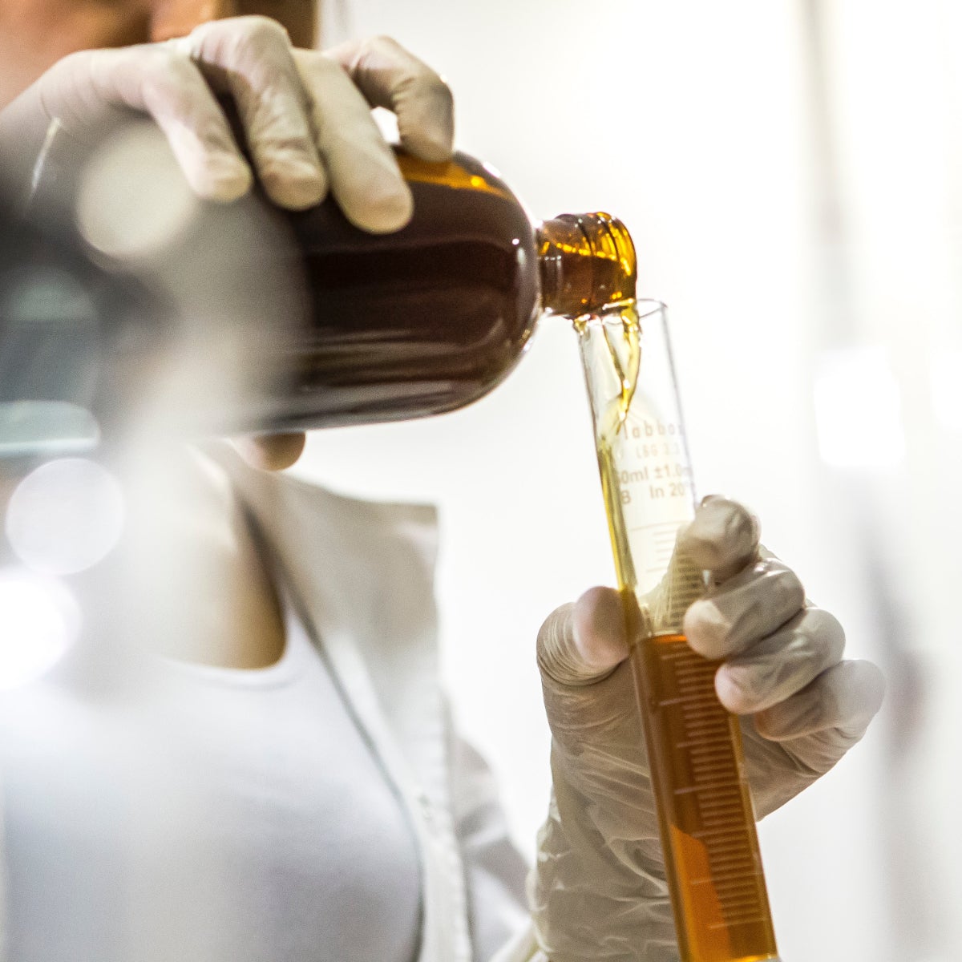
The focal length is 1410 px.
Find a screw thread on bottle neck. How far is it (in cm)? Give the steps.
Location: (584, 263)
Endpoints: (583, 313), (588, 214)
Size in pixels = √((588 - 583)² + (313 - 214)²) = 99 px
Actual size ≈ 2.8 cm
Depth = focal length · actual size / size in pixels = 1410 · 2.8 / 99 = 39.9 cm
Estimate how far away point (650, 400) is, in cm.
38.8
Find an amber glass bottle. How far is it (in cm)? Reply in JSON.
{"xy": [349, 280], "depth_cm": 37.3}
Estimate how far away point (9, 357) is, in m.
0.37
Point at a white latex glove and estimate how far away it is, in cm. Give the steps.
Location: (272, 107)
Endpoints: (16, 99), (449, 133)
Size in pixels = √((449 - 16)² + (133 - 99)²) = 434 px
Actual size ≈ 11.1 cm
Depth = focal length · actual size / size in pixels = 1410 · 11.1 / 434 = 36.1 cm
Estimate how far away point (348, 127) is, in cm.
36.8
